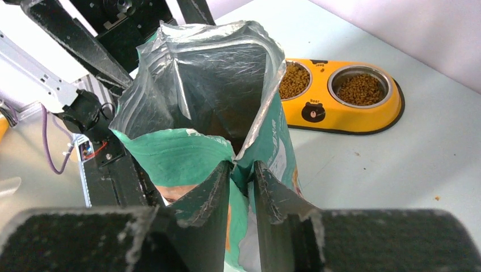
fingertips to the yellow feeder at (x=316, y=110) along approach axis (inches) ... 11.9
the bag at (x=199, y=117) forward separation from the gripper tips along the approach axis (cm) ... 9.1
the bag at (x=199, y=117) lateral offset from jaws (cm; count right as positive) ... -4.3
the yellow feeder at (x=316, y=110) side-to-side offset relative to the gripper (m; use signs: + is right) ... +0.162
